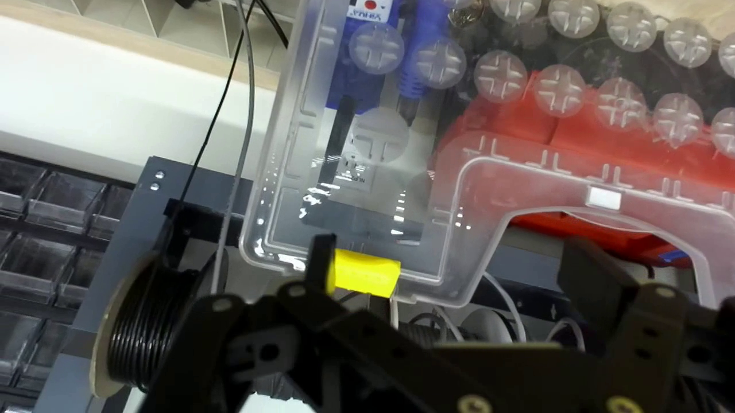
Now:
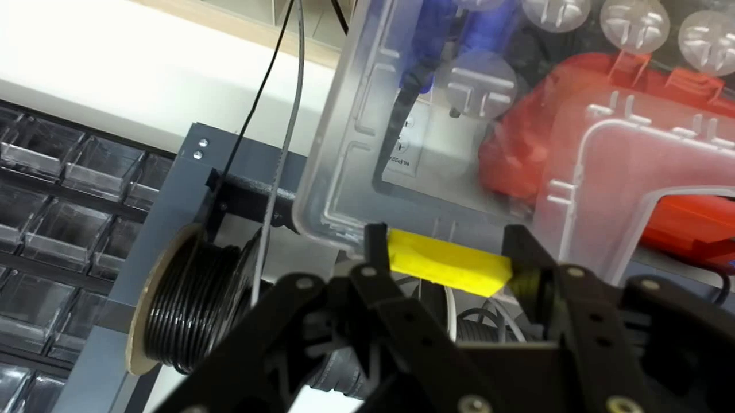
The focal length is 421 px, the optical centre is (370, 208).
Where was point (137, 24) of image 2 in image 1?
[96, 61]
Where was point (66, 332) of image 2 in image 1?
[34, 362]
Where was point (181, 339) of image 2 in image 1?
[142, 361]
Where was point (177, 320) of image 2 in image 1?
[137, 343]
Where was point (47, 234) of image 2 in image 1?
[12, 269]
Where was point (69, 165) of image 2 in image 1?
[31, 201]
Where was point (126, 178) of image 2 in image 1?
[88, 210]
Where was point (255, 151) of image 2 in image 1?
[209, 179]
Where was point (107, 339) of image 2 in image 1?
[70, 365]
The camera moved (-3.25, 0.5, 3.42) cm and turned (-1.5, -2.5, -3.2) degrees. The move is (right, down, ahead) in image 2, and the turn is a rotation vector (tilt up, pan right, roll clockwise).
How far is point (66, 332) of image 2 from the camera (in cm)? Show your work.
In image 1: (34, 362)
Lens distortion: small
With the camera's turn undone = (34, 362) rotated by (1.5, 2.5, 3.2) degrees = (58, 327)
Parallax in x = 58 − 66 = -8 px, too small to triangulate
Depth by eye ≈ 40.4 cm
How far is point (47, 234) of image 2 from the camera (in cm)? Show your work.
In image 1: (12, 269)
Lens distortion: small
With the camera's turn undone = (12, 269) rotated by (1.5, 2.5, 3.2) degrees = (41, 237)
Parallax in x = 41 − 47 = -6 px, too small to triangulate
Depth by eye ≈ 43.1 cm
